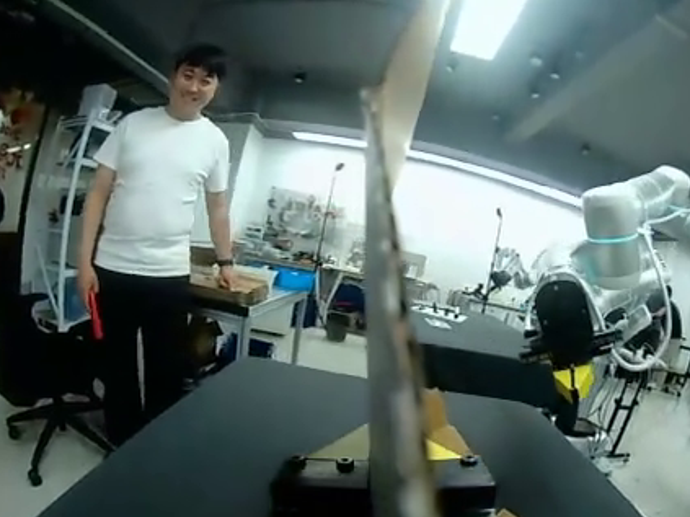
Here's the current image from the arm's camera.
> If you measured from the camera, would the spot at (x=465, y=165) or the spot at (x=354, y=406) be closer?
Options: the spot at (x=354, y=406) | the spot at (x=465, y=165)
the spot at (x=354, y=406)
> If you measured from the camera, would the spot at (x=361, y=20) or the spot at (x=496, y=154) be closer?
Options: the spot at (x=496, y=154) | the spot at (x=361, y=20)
the spot at (x=361, y=20)
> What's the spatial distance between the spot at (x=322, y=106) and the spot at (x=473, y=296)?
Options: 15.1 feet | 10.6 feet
10.6 feet
